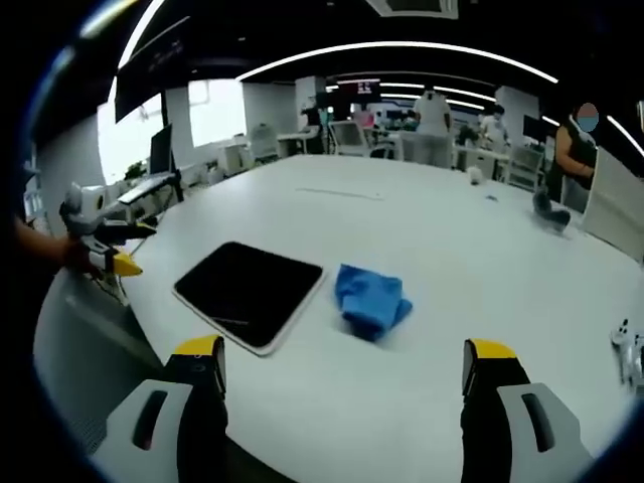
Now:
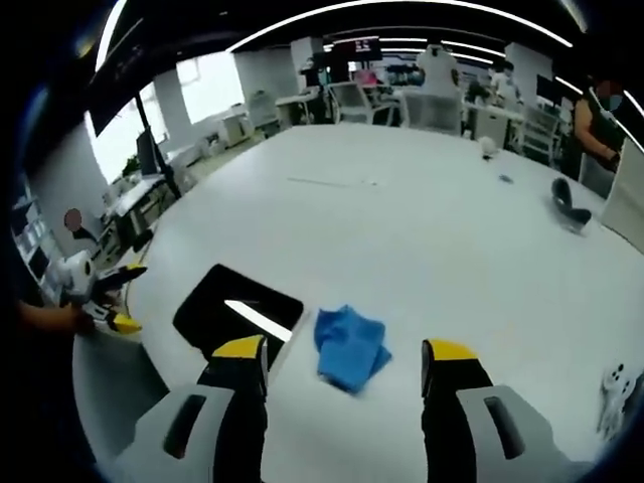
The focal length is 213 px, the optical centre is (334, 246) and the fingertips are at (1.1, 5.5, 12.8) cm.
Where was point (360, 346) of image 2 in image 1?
[382, 296]
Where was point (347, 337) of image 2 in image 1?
[368, 288]
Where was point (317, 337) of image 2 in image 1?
[338, 292]
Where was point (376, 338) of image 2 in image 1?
[395, 292]
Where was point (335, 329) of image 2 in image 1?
[355, 283]
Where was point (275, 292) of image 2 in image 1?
[292, 261]
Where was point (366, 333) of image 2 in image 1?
[385, 287]
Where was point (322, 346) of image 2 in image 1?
[343, 299]
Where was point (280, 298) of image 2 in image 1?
[297, 265]
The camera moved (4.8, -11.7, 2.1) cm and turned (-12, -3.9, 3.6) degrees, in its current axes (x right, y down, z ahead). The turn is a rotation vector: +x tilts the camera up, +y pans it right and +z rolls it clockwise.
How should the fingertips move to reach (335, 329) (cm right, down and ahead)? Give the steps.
Match in image 1: (355, 283)
Lens distortion: small
Without the rotation = (355, 283) rotated by (12, 3.9, -3.6) degrees = (370, 236)
Shift in y = 236 − 329 = -93 px
Pixels from centre = 236 − 246 = -10 px
Depth = (focal length × move down − pixels from centre × move ahead) / shift = (213 × (-11.7) − (-10) × 2.1) / (-93) = (-2492.1 − (-21)) / (-93) = -2471.1 / (-93) = 26.6 cm
Right of the camera ≈ 0.1 cm
Down from the camera ≈ 10.9 cm
Offset = (right, down, depth) − fingertips = (0.1, 10.9, 26.6) − (1.1, 5.5, 12.8) = (-1.0, 5.4, 13.8) cm
Is that point where the fingertips would close? no
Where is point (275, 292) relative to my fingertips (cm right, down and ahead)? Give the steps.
Match in image 1: (292, 261)
Lens distortion: small
Without the rotation = (292, 261) rotated by (12, 3.9, -3.6) degrees = (306, 218)
Shift in y = 218 − 292 = -74 px
Pixels from centre = 218 − 246 = -28 px
Depth = (focal length × move down − pixels from centre × move ahead) / shift = (213 × (-11.7) − (-28) × 2.1) / (-74) = (-2492.1 − (-58.8)) / (-74) = -2433.3 / (-74) = 32.9 cm
Right of the camera ≈ -9.6 cm
Down from the camera ≈ 7.4 cm
Offset = (right, down, depth) − fingertips = (-9.6, 7.4, 32.9) − (1.1, 5.5, 12.8) = (-10.7, 1.9, 20.1) cm
Is that point where the fingertips would close? no
